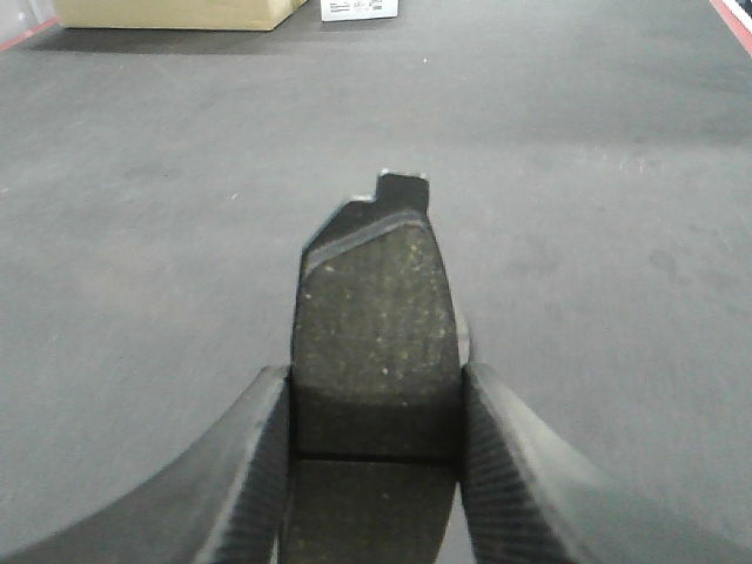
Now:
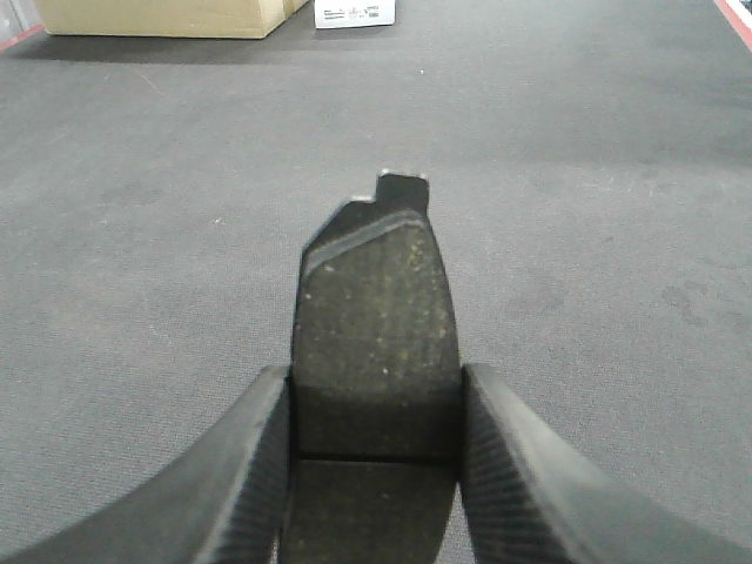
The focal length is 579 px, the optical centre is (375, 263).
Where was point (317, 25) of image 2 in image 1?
[324, 17]
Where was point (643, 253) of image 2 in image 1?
[633, 222]
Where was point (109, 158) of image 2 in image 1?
[128, 140]
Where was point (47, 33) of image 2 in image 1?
[61, 26]
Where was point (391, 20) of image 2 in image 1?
[395, 13]
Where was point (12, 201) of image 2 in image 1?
[38, 180]
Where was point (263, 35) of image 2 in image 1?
[271, 27]
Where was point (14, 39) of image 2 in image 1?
[29, 32]
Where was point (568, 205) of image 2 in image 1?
[563, 180]
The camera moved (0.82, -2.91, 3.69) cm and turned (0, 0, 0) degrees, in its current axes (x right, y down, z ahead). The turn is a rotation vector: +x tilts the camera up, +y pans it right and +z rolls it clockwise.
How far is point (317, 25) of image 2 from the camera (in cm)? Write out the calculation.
Same point in image 1: (324, 17)
Lens distortion: small
Corrected for the turn = (324, 17) rotated by (0, 0, 0) degrees = (324, 17)
Disparity in y = 17 − 25 = -8 px, too small to triangulate
Depth ≈ 103.6 cm
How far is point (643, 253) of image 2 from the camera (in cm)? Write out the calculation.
Same point in image 1: (633, 222)
Lens distortion: small
Corrected for the turn = (633, 222) rotated by (0, 0, 0) degrees = (633, 222)
Disparity in y = 222 − 253 = -31 px
Pixels from centre = 222 − 263 = -41 px
Depth = (focal length × move down − pixels from centre × move ahead) ÷ disparity = (579 × (-2.91) − (-41) × 3.69) ÷ (-31) = (-1684.89 − (-151.29)) ÷ (-31) = -1533.6 ÷ (-31) = 49.5 cm
